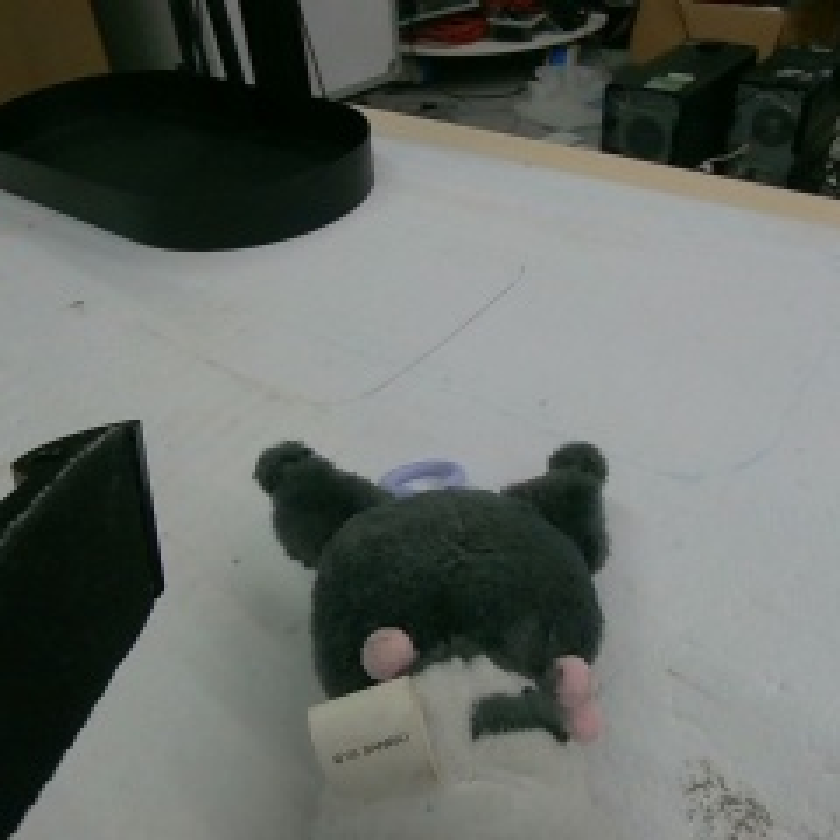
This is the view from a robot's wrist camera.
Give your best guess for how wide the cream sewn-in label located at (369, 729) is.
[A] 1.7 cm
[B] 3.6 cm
A
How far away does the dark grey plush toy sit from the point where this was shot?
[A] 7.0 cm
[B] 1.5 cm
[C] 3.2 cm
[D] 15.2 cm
D
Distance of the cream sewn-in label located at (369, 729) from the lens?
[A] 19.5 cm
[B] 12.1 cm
B
